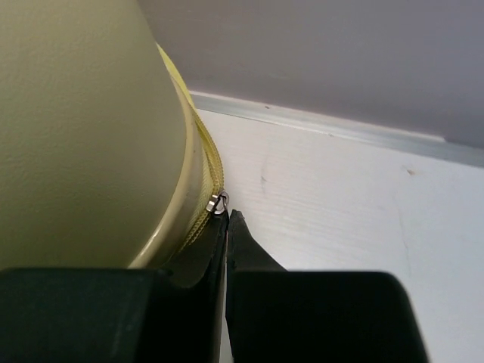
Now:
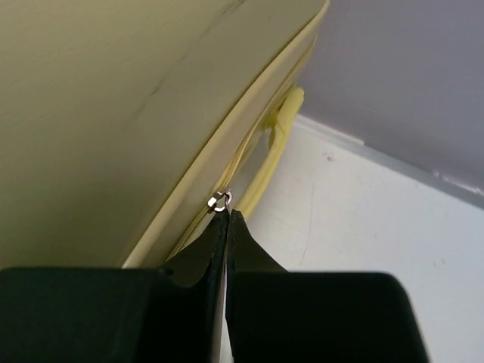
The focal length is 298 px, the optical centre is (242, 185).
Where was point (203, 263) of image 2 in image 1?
on the gripper
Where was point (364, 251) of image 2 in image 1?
out of view
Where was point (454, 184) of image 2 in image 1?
out of view
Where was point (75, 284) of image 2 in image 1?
on the gripper
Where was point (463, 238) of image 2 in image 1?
out of view
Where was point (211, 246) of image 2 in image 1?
on the gripper
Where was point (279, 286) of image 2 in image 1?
on the gripper
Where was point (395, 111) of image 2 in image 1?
out of view
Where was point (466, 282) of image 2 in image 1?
out of view
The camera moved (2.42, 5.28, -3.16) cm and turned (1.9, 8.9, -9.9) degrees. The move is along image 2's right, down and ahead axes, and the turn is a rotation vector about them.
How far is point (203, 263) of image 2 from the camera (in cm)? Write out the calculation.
Match in image 1: it moves with the camera, so can't triangulate
Estimated depth ≈ 8.4 cm
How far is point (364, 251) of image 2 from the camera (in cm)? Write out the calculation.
Match in image 1: out of view, so can't triangulate
Estimated depth ≈ 26.3 cm
